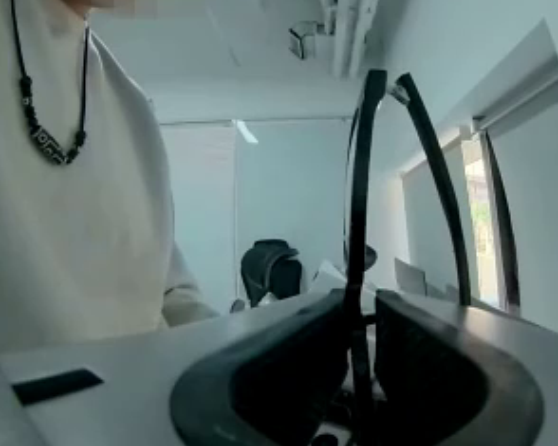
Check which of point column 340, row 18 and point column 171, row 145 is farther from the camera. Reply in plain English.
Measured from the camera, the farther of point column 340, row 18 and point column 171, row 145 is point column 171, row 145.

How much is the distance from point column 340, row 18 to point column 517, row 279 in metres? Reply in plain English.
Going straight from point column 340, row 18 to point column 517, row 279 covers 2.22 m.

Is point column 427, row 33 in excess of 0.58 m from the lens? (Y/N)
Y

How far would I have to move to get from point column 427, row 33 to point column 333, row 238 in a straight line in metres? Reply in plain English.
In the real scene, point column 427, row 33 and point column 333, row 238 are separated by 1.78 m, point to point.

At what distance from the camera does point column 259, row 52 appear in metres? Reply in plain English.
As far as I can tell, point column 259, row 52 is 2.60 m from the camera.

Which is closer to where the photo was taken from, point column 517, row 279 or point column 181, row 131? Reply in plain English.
The nearer to the camera, of point column 517, row 279 and point column 181, row 131, is point column 517, row 279.

